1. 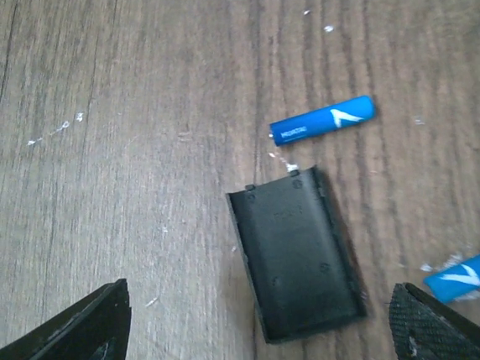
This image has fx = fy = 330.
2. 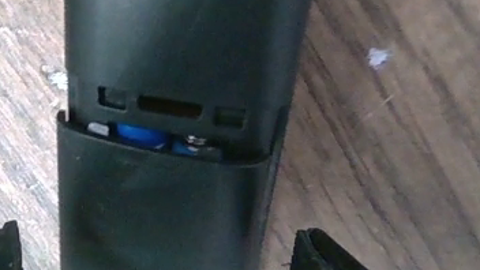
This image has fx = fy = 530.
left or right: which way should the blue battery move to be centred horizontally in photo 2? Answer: Right.
